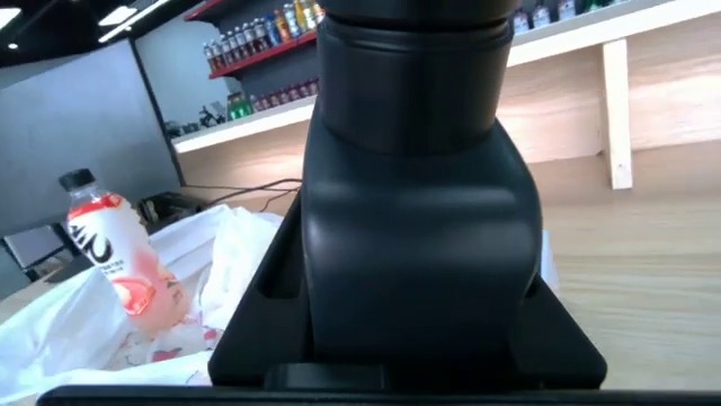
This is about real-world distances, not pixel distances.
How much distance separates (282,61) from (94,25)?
3.377m

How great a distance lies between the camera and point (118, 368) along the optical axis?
0.371 meters

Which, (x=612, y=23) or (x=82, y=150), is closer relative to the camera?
(x=612, y=23)

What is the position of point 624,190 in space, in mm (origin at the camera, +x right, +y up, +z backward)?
(278, 13, -379)

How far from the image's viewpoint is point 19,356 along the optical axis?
0.381 metres

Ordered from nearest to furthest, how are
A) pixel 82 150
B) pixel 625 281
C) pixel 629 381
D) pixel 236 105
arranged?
1. pixel 629 381
2. pixel 625 281
3. pixel 82 150
4. pixel 236 105

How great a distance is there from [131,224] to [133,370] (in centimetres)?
15.3

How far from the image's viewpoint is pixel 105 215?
0.364 meters

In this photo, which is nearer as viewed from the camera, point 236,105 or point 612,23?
point 612,23

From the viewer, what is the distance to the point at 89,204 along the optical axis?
0.366 m

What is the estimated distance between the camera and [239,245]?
1.325ft

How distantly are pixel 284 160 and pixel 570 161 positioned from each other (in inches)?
18.57

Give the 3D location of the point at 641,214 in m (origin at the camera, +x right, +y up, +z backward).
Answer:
(0.262, -0.011, -0.336)

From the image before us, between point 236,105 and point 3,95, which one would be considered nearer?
point 3,95

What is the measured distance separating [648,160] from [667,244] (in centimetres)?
16.2

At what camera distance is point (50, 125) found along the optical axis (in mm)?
662

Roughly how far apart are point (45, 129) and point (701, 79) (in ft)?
3.229

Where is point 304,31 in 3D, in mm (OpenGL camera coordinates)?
(-297, 942, -1997)

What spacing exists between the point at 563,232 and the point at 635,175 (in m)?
0.127

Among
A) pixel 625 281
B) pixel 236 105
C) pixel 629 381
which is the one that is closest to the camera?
pixel 629 381

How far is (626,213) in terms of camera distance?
0.344m

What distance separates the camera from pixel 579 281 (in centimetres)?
29.1

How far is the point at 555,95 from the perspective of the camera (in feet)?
1.487
